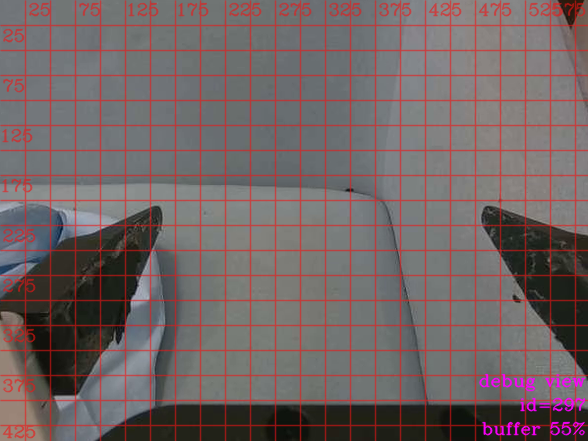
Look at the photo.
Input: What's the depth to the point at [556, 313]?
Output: ~8.8 cm.
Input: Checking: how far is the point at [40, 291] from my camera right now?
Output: ~7.1 cm.
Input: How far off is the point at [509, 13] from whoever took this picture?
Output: ~25.9 cm.
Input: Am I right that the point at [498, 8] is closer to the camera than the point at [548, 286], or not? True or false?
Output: False.
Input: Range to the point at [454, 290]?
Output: ~31.5 cm.
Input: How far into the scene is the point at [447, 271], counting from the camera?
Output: ~32.6 cm.
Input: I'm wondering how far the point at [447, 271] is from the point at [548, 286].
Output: ~24.9 cm.
